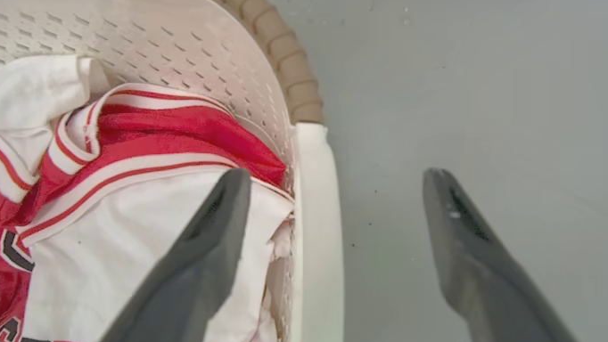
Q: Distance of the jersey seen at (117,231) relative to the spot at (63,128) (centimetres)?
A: 6.3 cm
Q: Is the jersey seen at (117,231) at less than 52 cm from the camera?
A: yes
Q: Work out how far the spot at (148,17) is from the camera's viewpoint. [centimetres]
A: 21.3 cm
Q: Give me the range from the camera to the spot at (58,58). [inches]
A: 9.7 in
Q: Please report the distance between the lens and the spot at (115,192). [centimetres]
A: 23.7 cm
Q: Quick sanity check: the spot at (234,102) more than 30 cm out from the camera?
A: no
